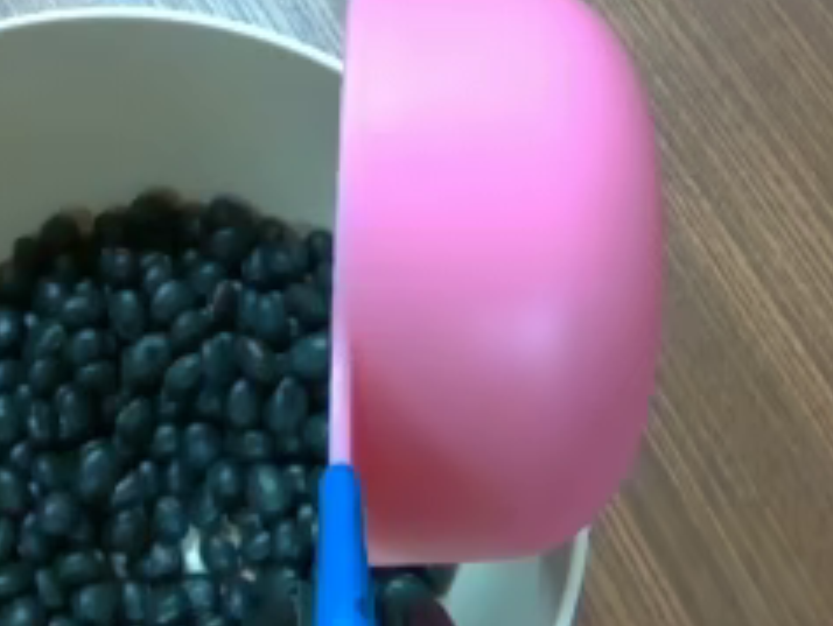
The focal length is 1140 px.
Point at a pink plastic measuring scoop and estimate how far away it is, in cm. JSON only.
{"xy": [495, 176], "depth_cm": 12.0}
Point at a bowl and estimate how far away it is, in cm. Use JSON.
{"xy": [43, 113], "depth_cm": 23.7}
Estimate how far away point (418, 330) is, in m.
0.12
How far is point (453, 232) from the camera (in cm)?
11.8
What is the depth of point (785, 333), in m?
0.30
